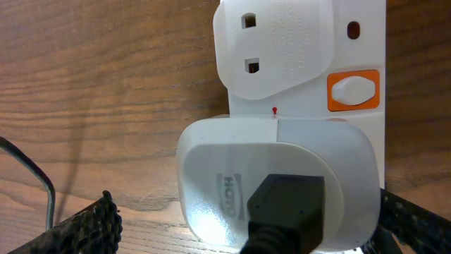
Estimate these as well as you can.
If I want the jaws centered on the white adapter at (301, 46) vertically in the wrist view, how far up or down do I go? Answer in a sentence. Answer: It's 62 millimetres up.
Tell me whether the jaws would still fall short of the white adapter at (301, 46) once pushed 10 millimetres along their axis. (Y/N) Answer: Y.
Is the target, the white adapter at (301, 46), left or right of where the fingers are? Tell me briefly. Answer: Easy: right.
